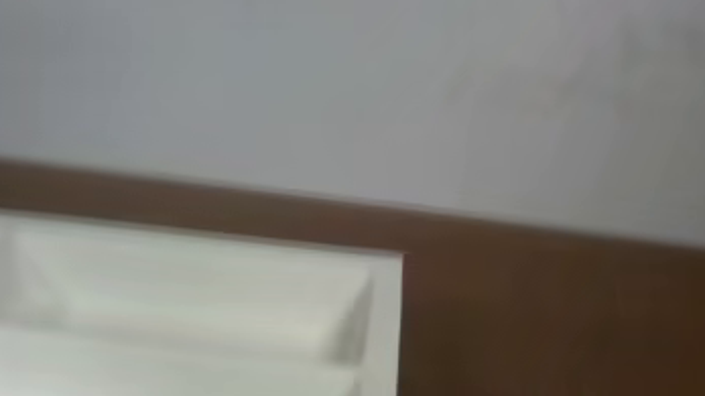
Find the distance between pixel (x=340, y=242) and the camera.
56.3 cm from the camera.
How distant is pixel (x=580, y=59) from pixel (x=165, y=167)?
Straight line: 40.0 cm.
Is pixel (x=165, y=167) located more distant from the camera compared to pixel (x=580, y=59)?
Yes.
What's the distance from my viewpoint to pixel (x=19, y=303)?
42.8 cm.
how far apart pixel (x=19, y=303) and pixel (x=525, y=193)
Just about 43.3 cm.
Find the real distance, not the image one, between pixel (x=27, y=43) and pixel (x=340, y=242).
My estimate is 35.6 cm.
